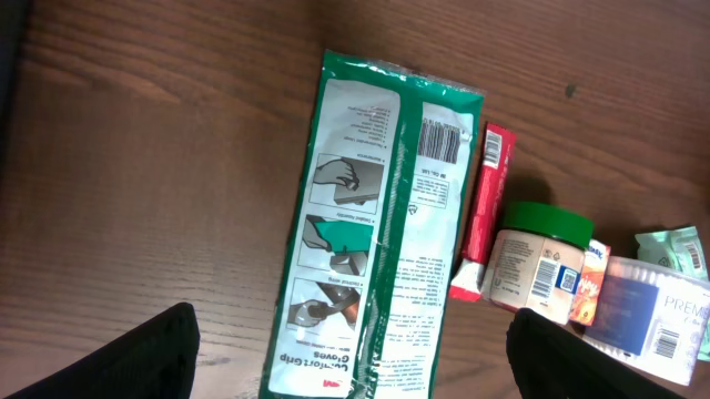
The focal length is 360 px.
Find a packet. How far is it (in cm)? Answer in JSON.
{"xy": [353, 345], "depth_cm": 26.9}
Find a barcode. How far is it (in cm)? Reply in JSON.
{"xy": [439, 136], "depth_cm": 29.4}
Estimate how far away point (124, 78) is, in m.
0.251
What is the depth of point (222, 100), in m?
0.267
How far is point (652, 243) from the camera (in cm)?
34.8
